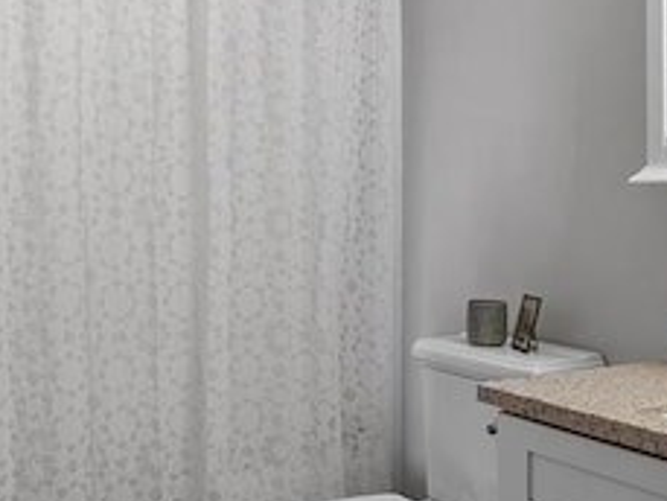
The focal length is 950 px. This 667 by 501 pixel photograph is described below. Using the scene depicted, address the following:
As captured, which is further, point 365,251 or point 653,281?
point 365,251

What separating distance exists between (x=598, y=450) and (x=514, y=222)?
1108 mm

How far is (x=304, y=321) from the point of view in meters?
2.74

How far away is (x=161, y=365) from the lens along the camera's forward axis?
2.52 meters

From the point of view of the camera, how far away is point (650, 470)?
1.45 metres

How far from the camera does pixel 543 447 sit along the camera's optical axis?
5.43 feet

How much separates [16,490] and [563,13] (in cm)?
180

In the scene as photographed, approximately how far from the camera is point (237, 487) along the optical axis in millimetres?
2649

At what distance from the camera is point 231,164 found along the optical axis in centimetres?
260

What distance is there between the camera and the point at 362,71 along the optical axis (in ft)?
9.45

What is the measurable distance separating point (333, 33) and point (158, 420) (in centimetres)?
120

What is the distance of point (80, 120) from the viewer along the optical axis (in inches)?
93.2

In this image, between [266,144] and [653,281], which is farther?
[266,144]

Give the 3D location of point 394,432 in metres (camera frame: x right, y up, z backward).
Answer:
(0.18, -0.56, -3.01)

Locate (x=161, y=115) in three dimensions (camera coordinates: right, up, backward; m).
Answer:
(-0.46, 0.36, -2.48)

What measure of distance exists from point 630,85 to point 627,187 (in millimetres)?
234

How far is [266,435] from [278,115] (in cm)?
90

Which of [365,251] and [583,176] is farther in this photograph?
[365,251]

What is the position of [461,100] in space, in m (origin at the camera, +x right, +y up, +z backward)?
(0.36, 0.44, -2.74)

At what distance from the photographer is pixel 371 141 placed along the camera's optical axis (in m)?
2.89

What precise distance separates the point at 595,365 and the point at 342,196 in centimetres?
90
